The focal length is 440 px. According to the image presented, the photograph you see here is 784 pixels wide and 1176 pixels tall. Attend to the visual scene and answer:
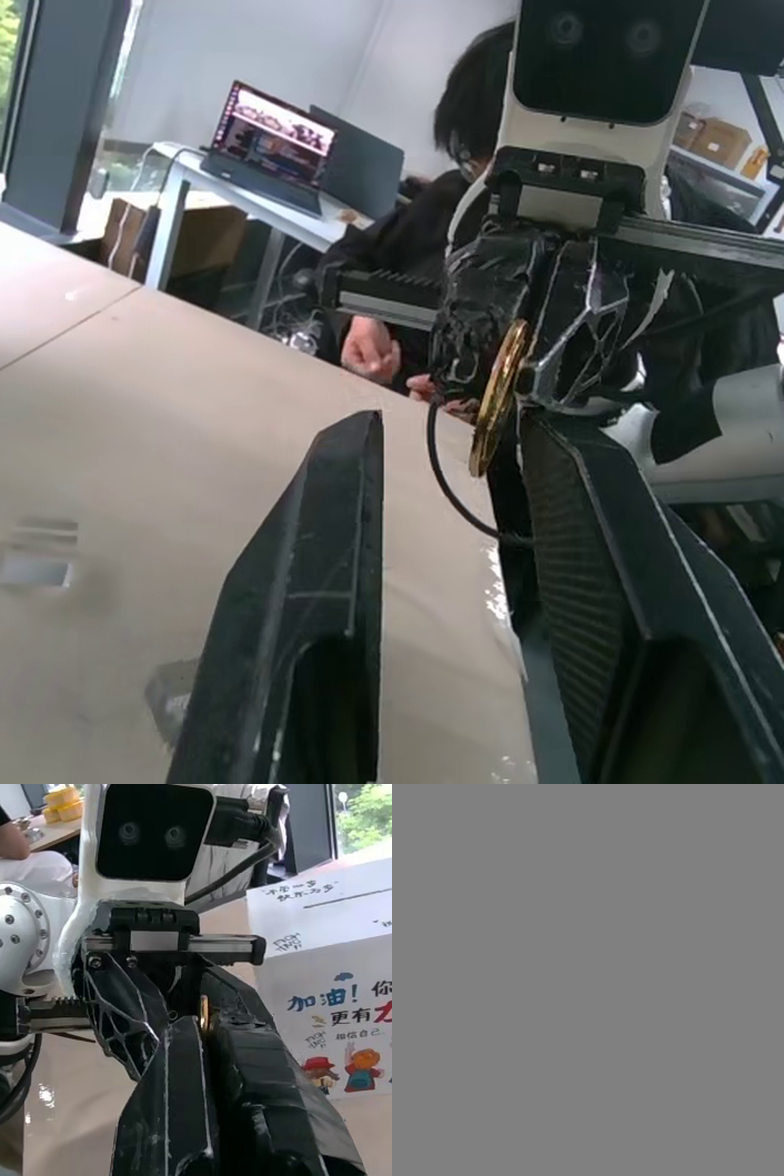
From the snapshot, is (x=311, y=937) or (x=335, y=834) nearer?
(x=311, y=937)

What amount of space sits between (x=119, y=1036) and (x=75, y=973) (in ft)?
0.17

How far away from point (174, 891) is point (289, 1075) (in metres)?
0.13

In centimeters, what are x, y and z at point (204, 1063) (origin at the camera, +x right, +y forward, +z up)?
(0.1, 7.1, -1.3)

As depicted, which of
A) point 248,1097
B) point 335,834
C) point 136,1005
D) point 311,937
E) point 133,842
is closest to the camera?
point 248,1097

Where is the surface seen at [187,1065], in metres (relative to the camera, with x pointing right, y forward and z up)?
(-0.001, 0.069, -0.013)

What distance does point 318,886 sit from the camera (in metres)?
0.37

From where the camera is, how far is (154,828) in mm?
162

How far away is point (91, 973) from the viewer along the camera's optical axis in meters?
0.15

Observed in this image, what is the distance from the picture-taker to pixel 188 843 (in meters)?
0.17

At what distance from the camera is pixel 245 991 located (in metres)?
0.14

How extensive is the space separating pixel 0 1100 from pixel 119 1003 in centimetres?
23.5

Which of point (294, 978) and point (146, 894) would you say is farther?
point (294, 978)

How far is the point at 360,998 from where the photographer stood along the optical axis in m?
0.32

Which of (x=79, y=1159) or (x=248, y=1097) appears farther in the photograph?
(x=79, y=1159)

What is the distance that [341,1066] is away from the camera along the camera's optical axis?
1.136 feet

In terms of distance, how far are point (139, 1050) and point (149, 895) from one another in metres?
0.08

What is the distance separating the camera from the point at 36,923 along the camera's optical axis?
0.25 meters

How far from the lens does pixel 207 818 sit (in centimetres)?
16.5

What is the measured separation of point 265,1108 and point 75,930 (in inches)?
5.49

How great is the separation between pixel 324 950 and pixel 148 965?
173 millimetres

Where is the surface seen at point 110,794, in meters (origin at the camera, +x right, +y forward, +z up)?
(-0.029, 0.148, 0.063)

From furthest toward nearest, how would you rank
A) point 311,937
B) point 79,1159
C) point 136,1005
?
point 79,1159, point 311,937, point 136,1005
